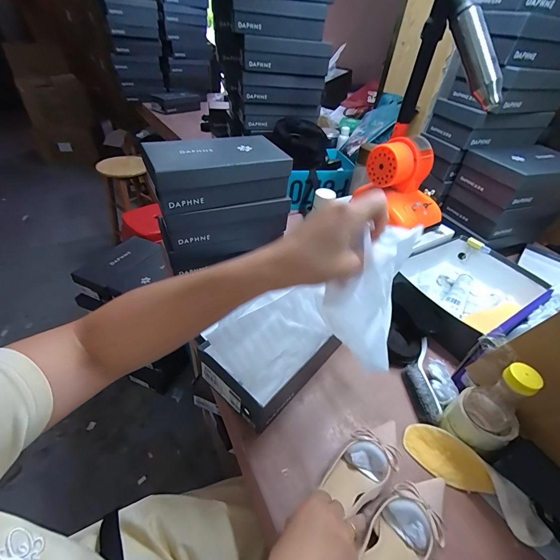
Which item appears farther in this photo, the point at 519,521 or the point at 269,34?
the point at 269,34

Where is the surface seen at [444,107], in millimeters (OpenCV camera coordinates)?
(497, -521, 897)

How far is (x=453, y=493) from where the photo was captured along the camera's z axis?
45.2 centimetres

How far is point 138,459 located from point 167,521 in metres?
0.713

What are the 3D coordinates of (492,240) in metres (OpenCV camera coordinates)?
(0.607, -0.114, 0.848)

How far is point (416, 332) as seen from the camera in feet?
2.054

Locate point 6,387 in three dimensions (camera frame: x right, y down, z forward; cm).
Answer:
(-20.5, 8.0, 22.2)

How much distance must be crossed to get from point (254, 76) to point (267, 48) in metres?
0.092

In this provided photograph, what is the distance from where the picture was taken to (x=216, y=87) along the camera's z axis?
7.843 feet

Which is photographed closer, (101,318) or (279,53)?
(101,318)

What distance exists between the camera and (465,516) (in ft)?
1.426

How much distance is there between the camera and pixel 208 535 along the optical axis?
1.443 feet

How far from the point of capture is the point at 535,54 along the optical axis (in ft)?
2.343

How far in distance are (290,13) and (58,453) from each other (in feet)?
5.432

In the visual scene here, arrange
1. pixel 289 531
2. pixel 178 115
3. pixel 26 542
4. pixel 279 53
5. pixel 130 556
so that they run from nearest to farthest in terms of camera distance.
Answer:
pixel 26 542, pixel 289 531, pixel 130 556, pixel 279 53, pixel 178 115

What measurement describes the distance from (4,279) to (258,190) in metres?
1.564

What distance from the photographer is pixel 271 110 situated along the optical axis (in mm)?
1136

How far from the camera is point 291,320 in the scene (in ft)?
1.511

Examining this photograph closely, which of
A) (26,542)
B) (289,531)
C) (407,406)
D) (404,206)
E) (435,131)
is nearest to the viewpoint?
(26,542)

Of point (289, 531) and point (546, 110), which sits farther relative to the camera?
point (546, 110)

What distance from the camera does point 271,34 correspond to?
0.987 meters

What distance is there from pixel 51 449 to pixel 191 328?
1136 mm

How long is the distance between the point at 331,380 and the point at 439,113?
0.879 m
